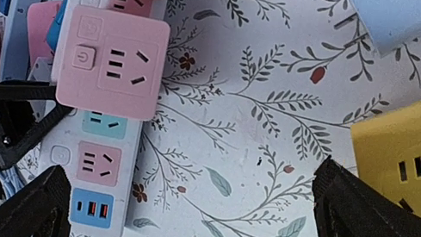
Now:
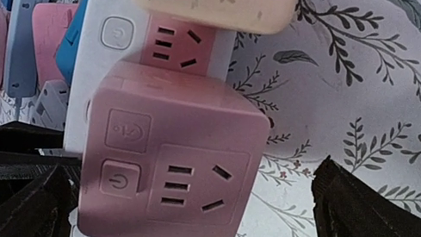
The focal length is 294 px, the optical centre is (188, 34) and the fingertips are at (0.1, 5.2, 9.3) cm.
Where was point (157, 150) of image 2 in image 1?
[104, 38]
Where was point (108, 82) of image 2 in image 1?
[81, 6]
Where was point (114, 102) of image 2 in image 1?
[83, 12]
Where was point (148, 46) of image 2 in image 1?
[109, 6]
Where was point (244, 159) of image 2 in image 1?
[155, 49]
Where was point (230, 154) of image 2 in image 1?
[146, 45]
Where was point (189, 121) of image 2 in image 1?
[121, 21]
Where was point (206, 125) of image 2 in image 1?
[130, 23]
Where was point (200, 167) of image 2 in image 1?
[129, 52]
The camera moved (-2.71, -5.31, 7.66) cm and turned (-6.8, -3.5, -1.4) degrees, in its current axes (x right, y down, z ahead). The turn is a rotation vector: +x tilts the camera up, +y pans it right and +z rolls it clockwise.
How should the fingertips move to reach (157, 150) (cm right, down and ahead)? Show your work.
Same point in image 1: (104, 38)
Lens distortion: small
Corrected for the turn = (104, 38) rotated by (6.8, 3.5, 1.4) degrees = (123, 1)
Shift in y = 1 - 150 = -149 px
Pixels from centre = 1 - 34 = -33 px
Depth = (focal length * move down - pixels from centre * move ahead) / shift = (294 * (-5.31) - (-33) * 7.66) / (-149) = (-1561.14 - (-252.78)) / (-149) = -1308.36 / (-149) = 8.8 cm
Right of the camera ≈ -1.0 cm
Down from the camera ≈ 3.7 cm
Offset = (right, down, depth) - fingertips = (-1.0, 3.7, 8.8) - (0.1, 5.2, 9.3) = (-1.1, -1.5, -0.5) cm
Is that point where the fingertips would close? maybe
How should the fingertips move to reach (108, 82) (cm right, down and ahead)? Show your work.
Same point in image 1: (81, 6)
Lens distortion: small
Corrected for the turn = (81, 6) rotated by (6.8, 3.5, 1.4) degrees = (100, -31)
Shift in y = -31 - 82 = -113 px
Pixels from centre = -31 - 34 = -65 px
Depth = (focal length * move down - pixels from centre * move ahead) / shift = (294 * (-5.31) - (-65) * 7.66) / (-113) = (-1561.14 - (-497.9)) / (-113) = -1063.24 / (-113) = 9.4 cm
Right of the camera = (x - centre x) * depth / focal length = (108 - 188) * 9.4 / 294 = -2.6 cm
Down from the camera = (y - centre y) * depth / focal length = (82 - 34) * 9.4 / 294 = 1.5 cm
Offset = (right, down, depth) - fingertips = (-2.6, 1.5, 9.4) - (0.1, 5.2, 9.3) = (-2.7, -3.7, 0.1) cm
Is that point where the fingertips would close? no
